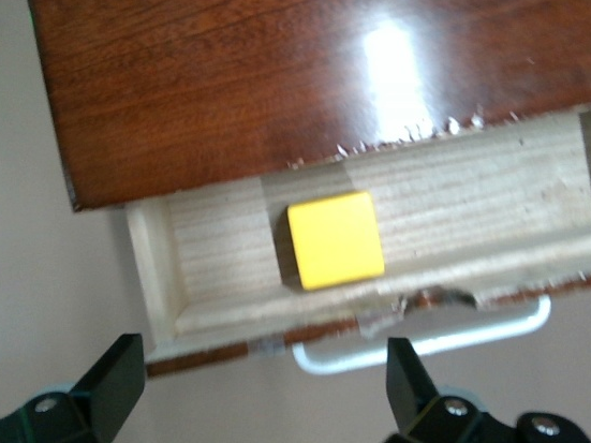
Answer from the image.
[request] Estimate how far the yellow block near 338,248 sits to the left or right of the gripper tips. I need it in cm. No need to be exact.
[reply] Right: 4 cm
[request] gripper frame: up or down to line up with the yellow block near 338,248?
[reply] Up
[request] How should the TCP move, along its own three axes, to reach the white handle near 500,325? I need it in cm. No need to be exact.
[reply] Right: 15 cm, down: 4 cm, forward: 10 cm
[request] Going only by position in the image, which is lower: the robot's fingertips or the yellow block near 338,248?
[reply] The robot's fingertips
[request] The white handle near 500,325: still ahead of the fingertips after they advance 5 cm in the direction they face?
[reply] Yes
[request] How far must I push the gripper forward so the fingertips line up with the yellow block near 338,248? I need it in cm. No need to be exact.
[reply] Roughly 8 cm
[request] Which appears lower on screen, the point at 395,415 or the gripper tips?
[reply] The point at 395,415
